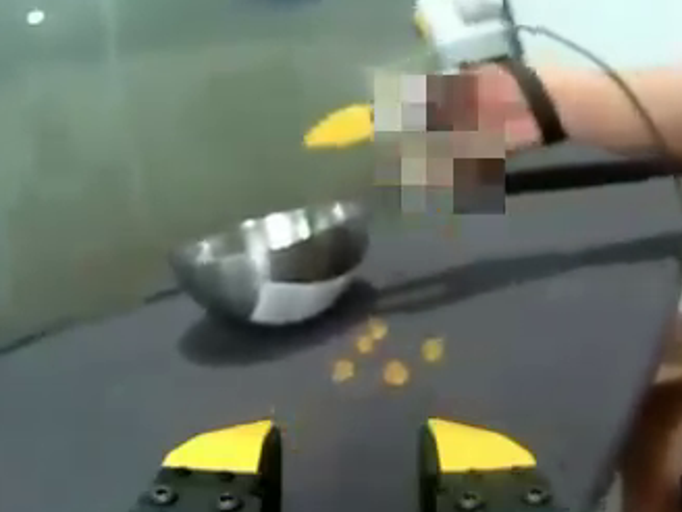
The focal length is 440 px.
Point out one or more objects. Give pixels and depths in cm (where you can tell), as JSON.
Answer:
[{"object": "glass wall", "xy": [88, 84]}, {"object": "dark table", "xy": [44, 456], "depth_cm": 24.4}, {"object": "stainless steel bowl", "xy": [275, 261], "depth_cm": 34.6}]

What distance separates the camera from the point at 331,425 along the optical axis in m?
0.246

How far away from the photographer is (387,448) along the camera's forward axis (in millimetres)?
213

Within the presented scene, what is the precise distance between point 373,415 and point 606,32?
1.471m

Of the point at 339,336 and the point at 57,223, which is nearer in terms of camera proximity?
the point at 339,336

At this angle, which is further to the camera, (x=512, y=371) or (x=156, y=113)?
(x=156, y=113)

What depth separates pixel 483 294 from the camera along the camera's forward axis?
1.213ft

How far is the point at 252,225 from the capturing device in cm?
50.7

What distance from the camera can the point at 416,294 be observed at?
41.3 centimetres

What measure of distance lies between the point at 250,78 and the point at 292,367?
2.227 ft

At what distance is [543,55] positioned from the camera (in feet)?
4.318

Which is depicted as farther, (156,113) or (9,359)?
(156,113)

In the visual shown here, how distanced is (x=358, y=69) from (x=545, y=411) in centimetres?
96.0

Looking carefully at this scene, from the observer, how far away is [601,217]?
47.6 centimetres

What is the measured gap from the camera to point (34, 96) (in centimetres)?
56.5

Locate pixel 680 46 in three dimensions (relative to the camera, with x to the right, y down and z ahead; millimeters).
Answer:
(1069, -624, 952)

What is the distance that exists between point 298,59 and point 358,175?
30.4 cm

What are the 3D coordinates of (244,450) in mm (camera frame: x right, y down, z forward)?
(-23, 47, 96)
